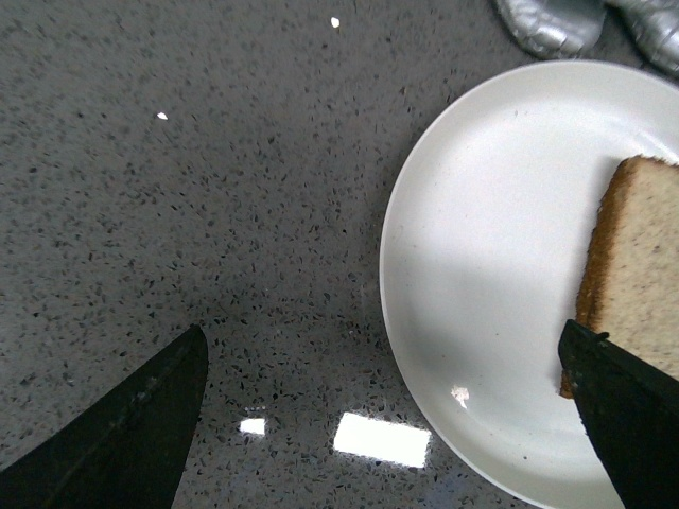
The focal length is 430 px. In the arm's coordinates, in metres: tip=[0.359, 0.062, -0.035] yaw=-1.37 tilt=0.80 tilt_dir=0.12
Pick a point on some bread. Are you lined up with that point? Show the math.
Bread: pixel (642, 282)
Going straight down, the gripper lands at: (345, 354)
Gap right in the picture ≈ 0.116 m
Gap up in the picture ≈ 0.029 m
Picture right, in the arm's axes = (cos(yaw), sin(yaw)) = (cos(-1.37), sin(-1.37)) = (0.199, -0.980)
Picture up, in the arm's axes = (-sin(yaw), cos(yaw)) = (0.980, 0.199)
Move = gap right × picture right + gap up × picture up = 0.116 × (0.199, -0.980) + 0.029 × (0.980, 0.199) = (0.052, -0.108) m
Target = tip + move = (0.359, 0.062) + (0.052, -0.108) = (0.411, -0.046) m
Length of the move = √(0.052² + (-0.108)²) = 0.120 m
Lined up (within 0.02 m)? 0.120 ≥ 0.02, so no
